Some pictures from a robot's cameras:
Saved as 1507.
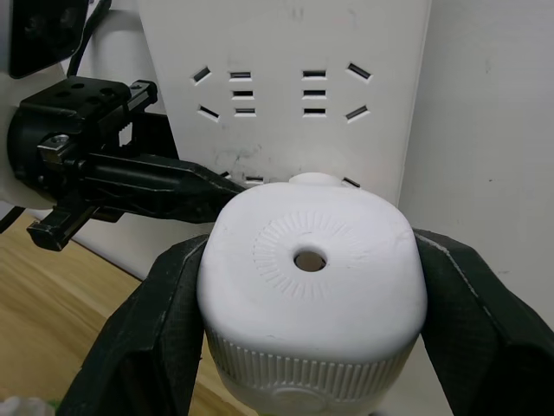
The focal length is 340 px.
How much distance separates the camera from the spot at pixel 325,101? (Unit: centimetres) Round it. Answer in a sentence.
As far as I can tell, the spot at pixel 325,101 is 11 centimetres from the camera.
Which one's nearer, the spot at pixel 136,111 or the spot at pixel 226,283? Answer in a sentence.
Of the spot at pixel 136,111 and the spot at pixel 226,283, the shallower in depth is the spot at pixel 226,283.
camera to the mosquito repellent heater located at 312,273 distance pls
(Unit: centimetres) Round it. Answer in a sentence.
As far as I can tell, the mosquito repellent heater located at 312,273 is 8 centimetres from the camera.
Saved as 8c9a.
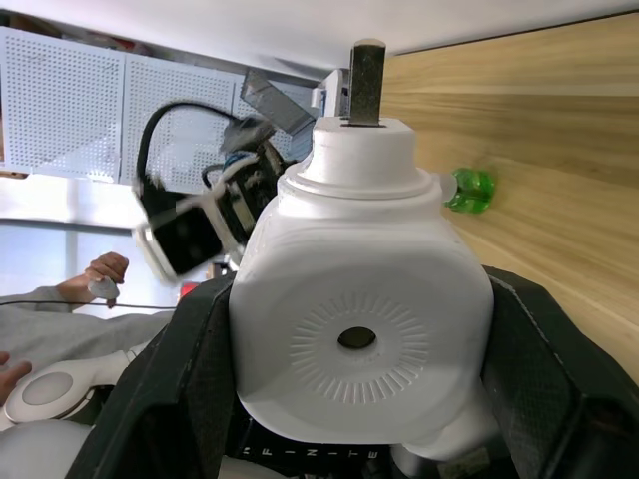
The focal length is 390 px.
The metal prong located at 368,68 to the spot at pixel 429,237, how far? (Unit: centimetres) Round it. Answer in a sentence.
The distance separating the metal prong located at 368,68 and the spot at pixel 429,237 is roughly 4 centimetres.
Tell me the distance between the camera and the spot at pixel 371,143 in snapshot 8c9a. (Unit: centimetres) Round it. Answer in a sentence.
The range from the camera to the spot at pixel 371,143 in snapshot 8c9a is 7 centimetres.
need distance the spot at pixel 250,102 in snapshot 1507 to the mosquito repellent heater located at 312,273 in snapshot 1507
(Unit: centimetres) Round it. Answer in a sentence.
In the real scene, the spot at pixel 250,102 in snapshot 1507 and the mosquito repellent heater located at 312,273 in snapshot 1507 are separated by 7 centimetres, point to point.
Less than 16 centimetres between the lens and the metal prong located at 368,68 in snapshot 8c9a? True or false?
true
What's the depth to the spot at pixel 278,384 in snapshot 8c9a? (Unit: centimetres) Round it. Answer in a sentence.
In camera coordinates, the spot at pixel 278,384 in snapshot 8c9a has a depth of 9 centimetres.
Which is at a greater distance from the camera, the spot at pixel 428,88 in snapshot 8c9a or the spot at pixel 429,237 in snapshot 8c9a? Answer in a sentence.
Between the spot at pixel 428,88 in snapshot 8c9a and the spot at pixel 429,237 in snapshot 8c9a, the more distant from the lens is the spot at pixel 428,88 in snapshot 8c9a.
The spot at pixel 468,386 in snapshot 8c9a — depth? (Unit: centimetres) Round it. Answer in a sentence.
The spot at pixel 468,386 in snapshot 8c9a sits 9 centimetres from the camera.
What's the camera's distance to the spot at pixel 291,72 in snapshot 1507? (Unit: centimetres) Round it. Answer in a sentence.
Measured from the camera, the spot at pixel 291,72 in snapshot 1507 is 11 centimetres away.
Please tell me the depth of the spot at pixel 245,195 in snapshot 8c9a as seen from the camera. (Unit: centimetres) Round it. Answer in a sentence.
The spot at pixel 245,195 in snapshot 8c9a lies at roughly 27 centimetres from the camera.
